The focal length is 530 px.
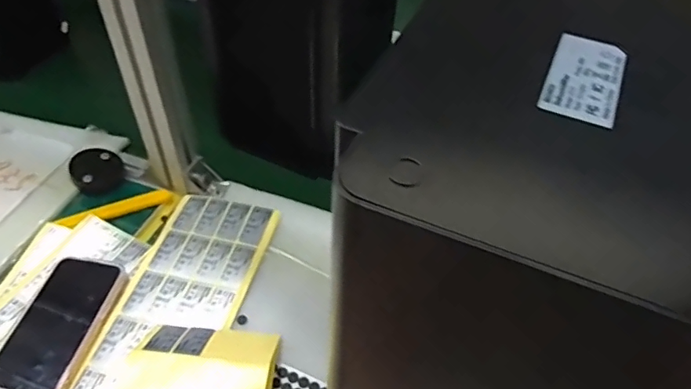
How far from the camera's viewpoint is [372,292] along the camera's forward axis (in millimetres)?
429

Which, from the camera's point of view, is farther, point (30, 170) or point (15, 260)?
point (30, 170)

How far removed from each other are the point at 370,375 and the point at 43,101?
28.52 inches

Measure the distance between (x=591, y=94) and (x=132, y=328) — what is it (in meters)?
0.463

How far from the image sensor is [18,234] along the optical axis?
58.2 cm

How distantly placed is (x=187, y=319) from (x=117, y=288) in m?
0.081

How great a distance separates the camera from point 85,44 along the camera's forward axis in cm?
83.4

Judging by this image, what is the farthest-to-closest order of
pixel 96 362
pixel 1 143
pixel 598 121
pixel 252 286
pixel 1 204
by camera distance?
1. pixel 1 143
2. pixel 1 204
3. pixel 252 286
4. pixel 96 362
5. pixel 598 121

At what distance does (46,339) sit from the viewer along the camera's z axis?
0.492 metres

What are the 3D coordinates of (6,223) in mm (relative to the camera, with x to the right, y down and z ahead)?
(-374, 33, 591)

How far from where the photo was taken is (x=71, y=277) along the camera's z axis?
543 mm

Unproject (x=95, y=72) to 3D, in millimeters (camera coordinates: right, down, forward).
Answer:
(-392, -189, 855)

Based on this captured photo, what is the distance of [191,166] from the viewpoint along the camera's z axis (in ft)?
2.056

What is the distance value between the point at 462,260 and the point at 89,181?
450 mm

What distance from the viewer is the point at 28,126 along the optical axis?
2.301 feet

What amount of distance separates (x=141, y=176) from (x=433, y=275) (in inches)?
15.43

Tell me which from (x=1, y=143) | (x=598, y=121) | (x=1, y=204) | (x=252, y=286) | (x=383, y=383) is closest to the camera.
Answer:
(x=598, y=121)

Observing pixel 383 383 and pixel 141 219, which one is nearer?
pixel 383 383

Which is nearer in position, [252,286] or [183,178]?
[252,286]

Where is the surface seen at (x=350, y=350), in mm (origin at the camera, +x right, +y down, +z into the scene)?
(4, 127, 424)

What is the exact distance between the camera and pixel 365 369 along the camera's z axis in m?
0.422

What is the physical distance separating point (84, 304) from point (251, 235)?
0.179 m

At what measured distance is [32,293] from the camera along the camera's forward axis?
0.534 meters
